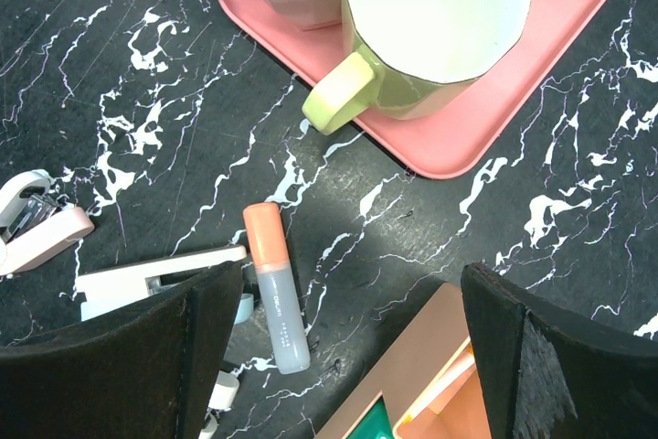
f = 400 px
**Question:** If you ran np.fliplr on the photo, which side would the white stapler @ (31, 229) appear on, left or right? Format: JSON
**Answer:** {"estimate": "right"}

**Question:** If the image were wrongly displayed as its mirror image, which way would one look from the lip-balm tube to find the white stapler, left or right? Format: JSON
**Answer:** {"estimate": "right"}

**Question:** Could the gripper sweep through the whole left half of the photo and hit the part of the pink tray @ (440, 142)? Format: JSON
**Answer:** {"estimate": "no"}

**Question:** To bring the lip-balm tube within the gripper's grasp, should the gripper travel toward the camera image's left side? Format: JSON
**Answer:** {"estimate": "yes"}

